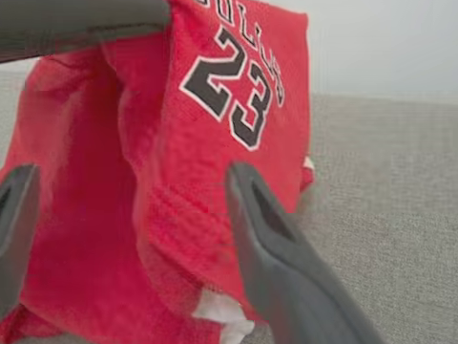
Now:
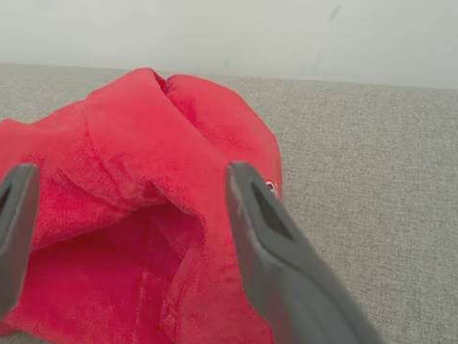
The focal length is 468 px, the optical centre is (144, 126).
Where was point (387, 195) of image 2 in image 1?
[431, 213]
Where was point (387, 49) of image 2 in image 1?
[424, 66]
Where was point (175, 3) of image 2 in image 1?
hidden
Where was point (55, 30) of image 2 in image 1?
hidden
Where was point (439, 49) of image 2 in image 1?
out of view
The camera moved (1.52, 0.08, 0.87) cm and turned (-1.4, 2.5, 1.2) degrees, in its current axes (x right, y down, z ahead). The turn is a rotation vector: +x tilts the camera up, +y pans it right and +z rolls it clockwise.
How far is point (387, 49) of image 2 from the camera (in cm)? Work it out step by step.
Match in image 1: (424, 66)
Lens distortion: small
Corrected for the turn = (424, 66) rotated by (1.4, -2.5, -1.2) degrees = (396, 50)
Disparity in x = 396 − 387 = 9 px, too small to triangulate
Depth by eye ≈ 47.8 cm
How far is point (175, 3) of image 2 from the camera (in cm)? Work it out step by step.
Match in image 1: hidden, so can't triangulate
Depth by eye ≈ 53.9 cm
